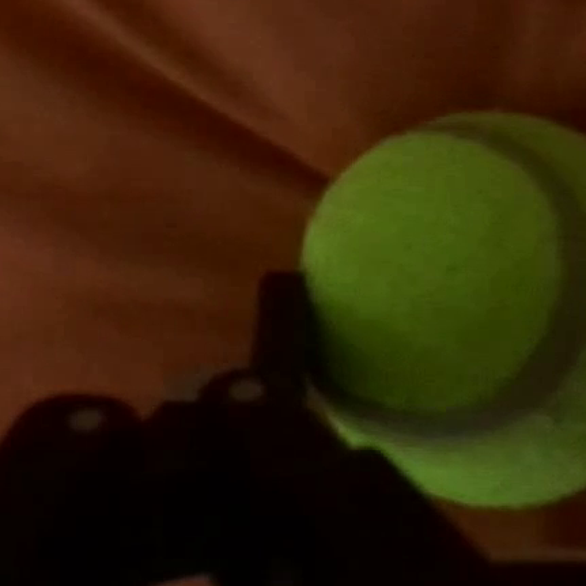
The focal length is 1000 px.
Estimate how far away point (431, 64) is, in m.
0.159
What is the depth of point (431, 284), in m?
0.141
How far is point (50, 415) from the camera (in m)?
0.115
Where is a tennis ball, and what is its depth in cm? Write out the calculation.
Position in the image: (490, 257)
Opposite edges: (477, 114), (521, 505)
Size in pixels = √((521 - 477)² + (505 - 114)²) = 393 px
Physical size ≈ 5.9 cm
Depth = focal length × physical size / size in pixels = 1000 × 5.9 / 393 = 15.0 cm
